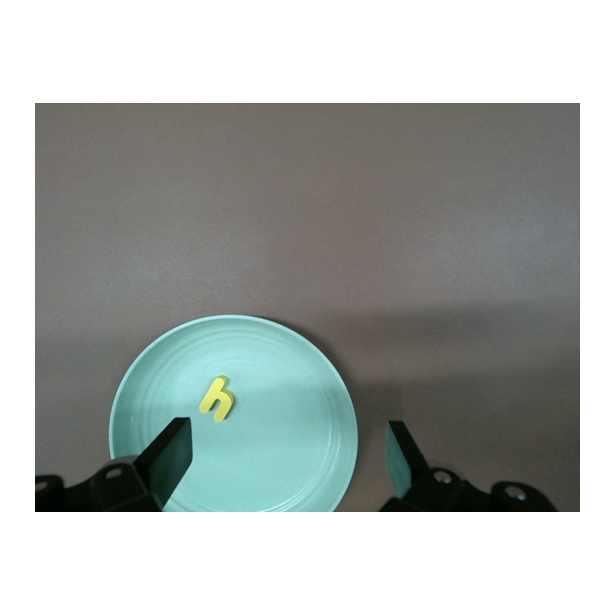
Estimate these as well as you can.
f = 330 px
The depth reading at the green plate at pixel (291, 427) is 28.5 cm.
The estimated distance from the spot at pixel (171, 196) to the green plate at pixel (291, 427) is 22.5 cm.
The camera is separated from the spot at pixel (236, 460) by 28.7 cm.
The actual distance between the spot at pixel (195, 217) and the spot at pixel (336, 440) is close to 22.5 cm.
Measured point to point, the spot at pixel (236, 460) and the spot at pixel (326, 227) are 21.8 cm apart.
